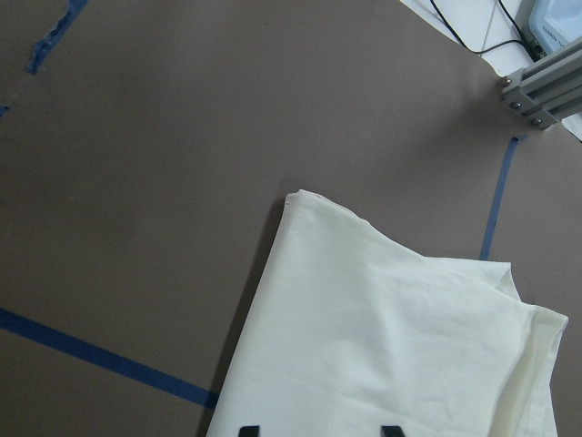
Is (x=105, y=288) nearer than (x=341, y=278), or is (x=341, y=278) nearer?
(x=105, y=288)

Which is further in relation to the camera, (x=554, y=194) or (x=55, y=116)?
(x=554, y=194)

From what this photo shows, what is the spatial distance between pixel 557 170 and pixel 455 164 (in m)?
0.150

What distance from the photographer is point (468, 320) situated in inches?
14.96

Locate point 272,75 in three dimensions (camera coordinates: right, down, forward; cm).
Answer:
(-1.6, -12.0, 34.9)

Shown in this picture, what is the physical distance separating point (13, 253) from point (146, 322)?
90mm

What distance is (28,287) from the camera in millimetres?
254

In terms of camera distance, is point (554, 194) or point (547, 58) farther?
point (554, 194)

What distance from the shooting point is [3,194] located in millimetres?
258

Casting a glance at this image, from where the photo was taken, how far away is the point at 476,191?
0.415m

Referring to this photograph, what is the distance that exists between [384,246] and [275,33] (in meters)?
0.203

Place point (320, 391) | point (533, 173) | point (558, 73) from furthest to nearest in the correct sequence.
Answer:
point (533, 173) > point (558, 73) > point (320, 391)

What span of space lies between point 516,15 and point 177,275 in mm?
680

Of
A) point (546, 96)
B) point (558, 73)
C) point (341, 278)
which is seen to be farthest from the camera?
point (546, 96)

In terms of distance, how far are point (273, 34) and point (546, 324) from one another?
1.244 ft

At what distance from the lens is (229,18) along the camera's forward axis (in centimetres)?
34.3

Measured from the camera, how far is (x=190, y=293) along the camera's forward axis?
0.290m

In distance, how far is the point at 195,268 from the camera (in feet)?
0.967

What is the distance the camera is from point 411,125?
0.398 m

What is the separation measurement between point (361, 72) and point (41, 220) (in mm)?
286

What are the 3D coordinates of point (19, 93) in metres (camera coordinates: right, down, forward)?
(-0.176, -0.082, 0.272)

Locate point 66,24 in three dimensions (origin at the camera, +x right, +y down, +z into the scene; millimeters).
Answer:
(-156, -136, 292)

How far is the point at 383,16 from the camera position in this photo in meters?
0.411
